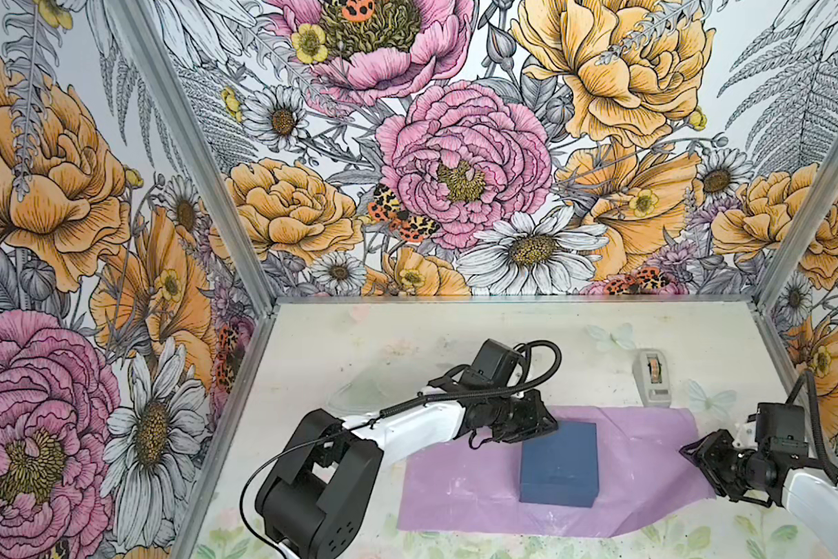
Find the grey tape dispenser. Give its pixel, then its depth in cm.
(650, 364), 106.1 cm
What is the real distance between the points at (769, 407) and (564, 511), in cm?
37.4
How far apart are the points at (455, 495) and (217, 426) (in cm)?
53.1
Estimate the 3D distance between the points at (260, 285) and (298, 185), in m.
0.286
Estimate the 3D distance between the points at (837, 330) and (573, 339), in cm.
52.0
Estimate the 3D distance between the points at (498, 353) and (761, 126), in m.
0.687
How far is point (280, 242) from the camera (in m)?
1.166
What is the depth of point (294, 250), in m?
1.189
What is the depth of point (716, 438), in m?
0.821
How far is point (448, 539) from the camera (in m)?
0.878
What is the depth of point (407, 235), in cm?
115.1
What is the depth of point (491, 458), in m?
0.971
